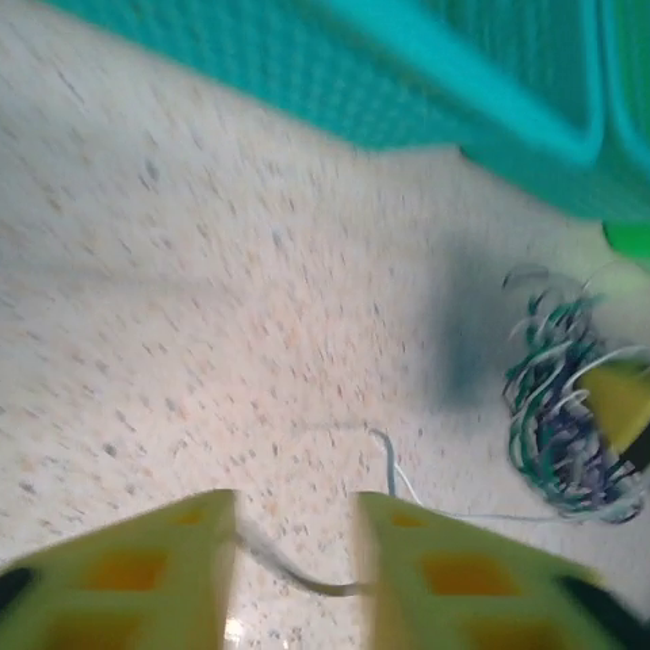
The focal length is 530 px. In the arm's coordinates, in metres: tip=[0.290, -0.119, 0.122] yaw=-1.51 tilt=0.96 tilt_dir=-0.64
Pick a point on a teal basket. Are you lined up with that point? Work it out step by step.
Teal basket: at (383, 73)
Where the gripper would land if lowered straight down: (75, 476)
Offset right in the picture: about 0.064 m
Offset up in the picture: about 0.136 m
Picture right, in the arm's axes = (cos(yaw), sin(yaw)) = (cos(-1.51), sin(-1.51)) = (0.061, -0.998)
Picture up, in the arm's axes = (-sin(yaw), cos(yaw)) = (0.998, 0.061)
Move = offset right * picture right + offset up * picture up = 0.064 * (0.061, -0.998) + 0.136 * (0.998, 0.061) = (0.140, -0.056) m
New position = tip + move = (0.290, -0.119) + (0.140, -0.056) = (0.430, -0.175) m
Length of the move = sqrt(0.140^2 + (-0.056)^2) = 0.151 m
Lined up (within 0.02 m)? 0.151 >= 0.02, so no
